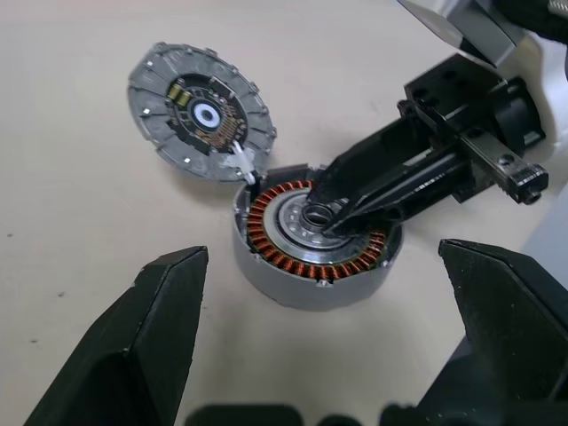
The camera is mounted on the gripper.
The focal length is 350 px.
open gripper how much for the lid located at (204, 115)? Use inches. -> Around 3.4 inches, I'd say.
